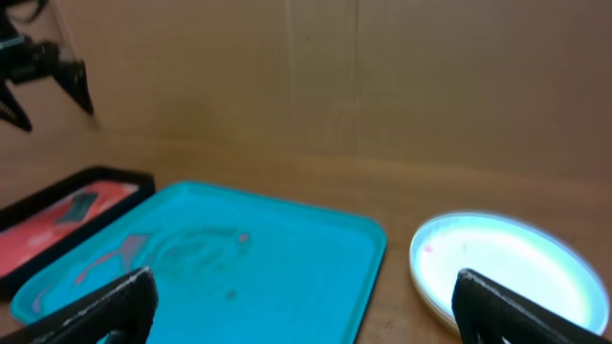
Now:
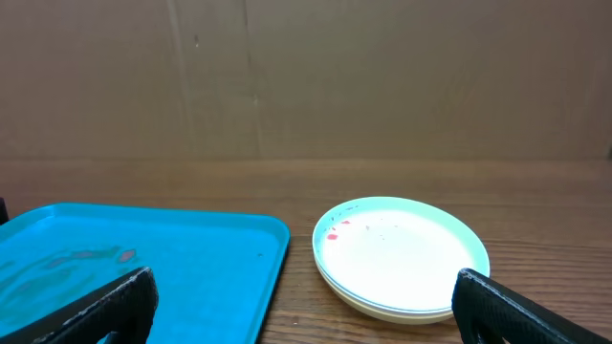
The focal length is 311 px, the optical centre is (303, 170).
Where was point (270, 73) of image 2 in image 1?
[375, 75]
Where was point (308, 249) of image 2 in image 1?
[402, 257]
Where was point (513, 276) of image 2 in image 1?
out of view
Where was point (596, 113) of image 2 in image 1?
out of view
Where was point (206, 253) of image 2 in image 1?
[308, 246]
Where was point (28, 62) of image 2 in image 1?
[169, 59]
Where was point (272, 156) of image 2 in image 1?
[367, 154]
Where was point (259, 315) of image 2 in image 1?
[357, 314]
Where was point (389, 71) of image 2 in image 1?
[507, 78]
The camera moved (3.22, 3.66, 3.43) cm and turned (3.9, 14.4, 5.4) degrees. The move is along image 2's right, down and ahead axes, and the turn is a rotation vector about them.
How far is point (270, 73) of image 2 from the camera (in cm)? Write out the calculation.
Match in image 1: (375, 75)
Lens distortion: small
With the camera's turn undone = (375, 75) rotated by (-3.9, -14.4, -5.4) degrees = (287, 97)
Shift in y = 97 − 73 = 24 px
Pixels from centre = 97 − 170 = -73 px
Depth = (focal length × move down − pixels from centre × move ahead) / shift = (311 × 3.66 − (-73) × 3.43) / 24 = (1138.26 − (-250.39)) / 24 = 1388.65 / 24 = 57.9 cm
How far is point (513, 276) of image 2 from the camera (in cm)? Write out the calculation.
Match in image 1: out of view, so can't triangulate
Estimated depth ≈ 33.1 cm
